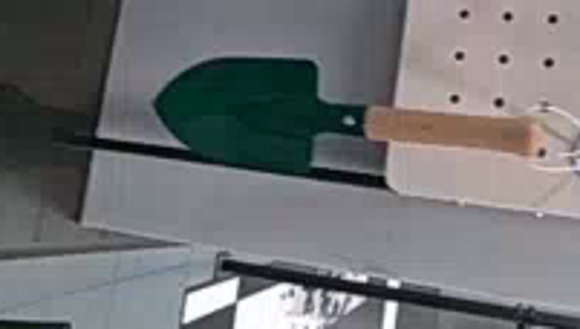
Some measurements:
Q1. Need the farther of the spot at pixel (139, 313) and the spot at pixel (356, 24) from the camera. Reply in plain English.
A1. From the camera's viewpoint, the farther of the spot at pixel (139, 313) and the spot at pixel (356, 24) is the spot at pixel (139, 313).

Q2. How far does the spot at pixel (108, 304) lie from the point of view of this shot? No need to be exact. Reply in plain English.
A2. From the viewpoint of this photo, the spot at pixel (108, 304) is 1.9 metres away.

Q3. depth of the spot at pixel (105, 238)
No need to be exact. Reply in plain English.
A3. From where the picture was taken, the spot at pixel (105, 238) is about 0.6 metres away.

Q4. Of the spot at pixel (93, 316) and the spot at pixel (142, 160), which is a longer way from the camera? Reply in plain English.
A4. Of the pair the spot at pixel (93, 316) and the spot at pixel (142, 160), the one farther out is the spot at pixel (93, 316).

